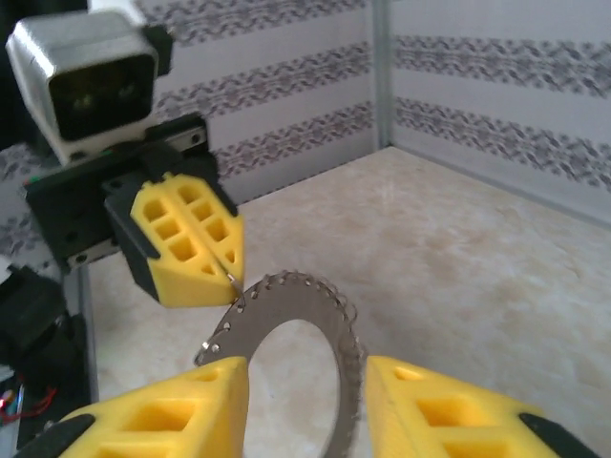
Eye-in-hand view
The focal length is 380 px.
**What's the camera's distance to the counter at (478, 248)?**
555 millimetres.

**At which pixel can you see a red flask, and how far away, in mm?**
I don't see any red flask in this image.

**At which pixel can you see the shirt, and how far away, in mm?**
I don't see the shirt anywhere in the frame.

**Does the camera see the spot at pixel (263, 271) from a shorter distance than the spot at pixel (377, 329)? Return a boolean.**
False

